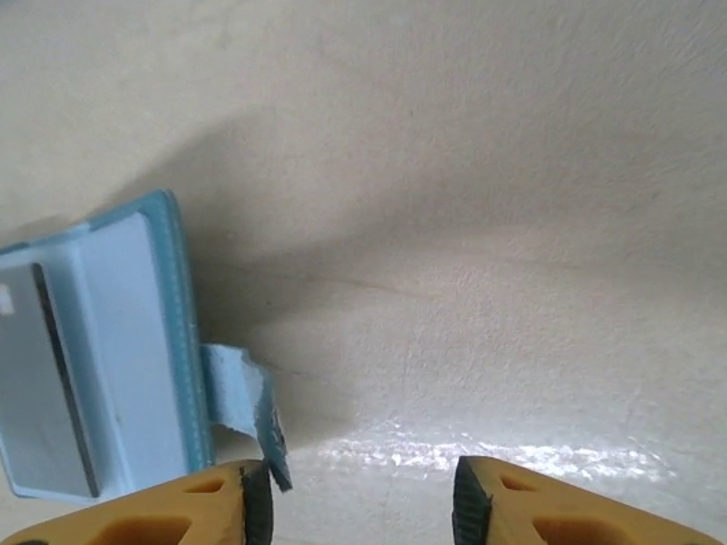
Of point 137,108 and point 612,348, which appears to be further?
point 137,108

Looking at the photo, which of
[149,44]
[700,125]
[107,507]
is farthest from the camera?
[149,44]

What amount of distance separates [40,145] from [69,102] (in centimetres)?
2.2

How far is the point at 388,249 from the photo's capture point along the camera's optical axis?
5.81 inches

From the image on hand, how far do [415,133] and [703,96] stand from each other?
6.3 cm

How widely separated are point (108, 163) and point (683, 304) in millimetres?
174

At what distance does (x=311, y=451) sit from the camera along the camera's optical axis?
6.75 inches

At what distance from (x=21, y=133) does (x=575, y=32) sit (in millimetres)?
185

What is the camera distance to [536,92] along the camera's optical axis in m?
0.126

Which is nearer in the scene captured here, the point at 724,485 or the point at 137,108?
the point at 724,485

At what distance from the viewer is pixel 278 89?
5.94 inches

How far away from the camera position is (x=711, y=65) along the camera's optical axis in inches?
4.41

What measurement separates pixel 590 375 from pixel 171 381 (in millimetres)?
110

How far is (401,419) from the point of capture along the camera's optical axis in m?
0.156

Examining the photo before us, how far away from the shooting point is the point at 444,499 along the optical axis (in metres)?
0.156

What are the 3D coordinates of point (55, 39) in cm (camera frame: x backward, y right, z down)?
(-17.8, -10.2, -7.7)

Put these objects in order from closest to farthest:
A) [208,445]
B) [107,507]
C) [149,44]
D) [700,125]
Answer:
[107,507] → [700,125] → [208,445] → [149,44]

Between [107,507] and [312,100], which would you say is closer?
[107,507]

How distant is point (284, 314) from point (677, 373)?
0.348 ft

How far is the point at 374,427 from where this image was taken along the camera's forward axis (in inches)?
6.32

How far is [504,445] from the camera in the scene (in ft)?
0.478

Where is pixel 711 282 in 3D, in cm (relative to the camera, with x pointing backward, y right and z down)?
(-11.9, 7.7, 0.2)

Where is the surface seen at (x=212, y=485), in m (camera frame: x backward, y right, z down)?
(-0.080, -0.023, 0.032)
